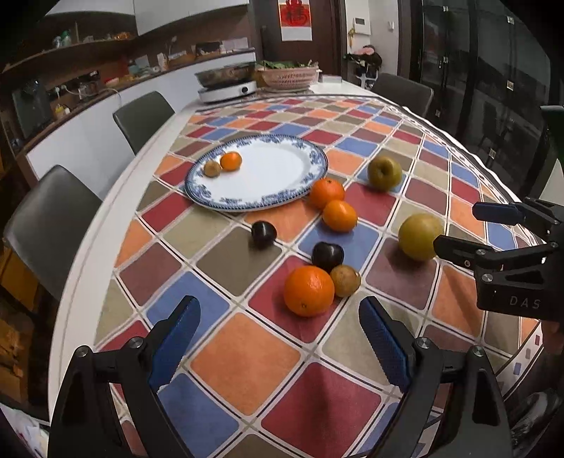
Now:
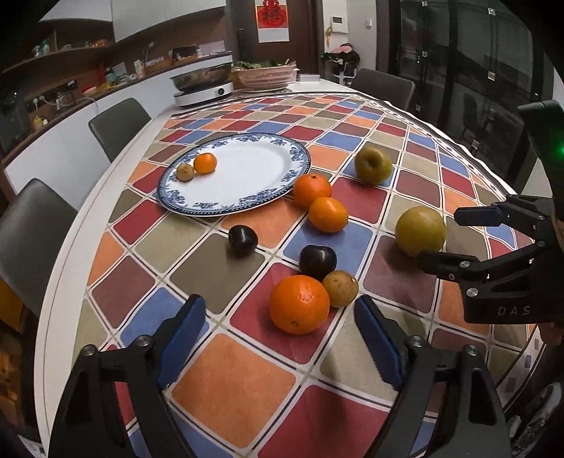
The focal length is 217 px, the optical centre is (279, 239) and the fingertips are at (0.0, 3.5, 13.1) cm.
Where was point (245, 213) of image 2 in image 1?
[266, 210]
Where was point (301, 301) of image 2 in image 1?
[310, 287]
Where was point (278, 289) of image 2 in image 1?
[291, 277]
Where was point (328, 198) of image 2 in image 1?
[341, 201]
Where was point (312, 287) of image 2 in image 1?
[320, 276]
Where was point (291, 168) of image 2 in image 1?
[310, 171]
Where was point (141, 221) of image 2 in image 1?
[169, 211]
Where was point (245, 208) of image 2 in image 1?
[266, 206]
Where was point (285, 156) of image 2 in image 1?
[305, 159]
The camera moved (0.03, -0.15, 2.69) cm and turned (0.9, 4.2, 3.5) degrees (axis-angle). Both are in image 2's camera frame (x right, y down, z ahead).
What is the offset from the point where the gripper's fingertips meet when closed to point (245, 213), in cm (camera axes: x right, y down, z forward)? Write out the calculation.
In image 1: (266, 210)
Lens distortion: small
Without the rotation = (266, 210) rotated by (-0.9, -4.2, -3.5) degrees = (248, 215)
Shift in x = 248 - 245 = 3 px, too small to triangulate
Depth: about 22.9 cm
Right of the camera = (x - centre x) * depth / focal length = (245 - 279) * 22.9 / 217 = -3.6 cm
Down from the camera = (y - centre y) * depth / focal length = (213 - 239) * 22.9 / 217 = -2.7 cm
From the fingertips = (right, down, depth) - fingertips = (-3.6, -2.7, 22.9) - (0.0, 3.5, 13.1) = (-3.6, -6.2, 9.8) cm
Between the fingers? no
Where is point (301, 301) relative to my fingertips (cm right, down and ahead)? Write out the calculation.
In image 1: (310, 287)
Lens distortion: too large to triangulate
Depth: about 12.5 cm
Right of the camera = (x - centre x) * depth / focal length = (301 - 279) * 12.5 / 217 = 1.3 cm
Down from the camera = (y - centre y) * depth / focal length = (301 - 239) * 12.5 / 217 = 3.6 cm
From the fingertips = (right, down, depth) - fingertips = (1.3, 3.6, 12.5) - (0.0, 3.5, 13.1) = (1.3, 0.1, -0.6) cm
Between the fingers? yes
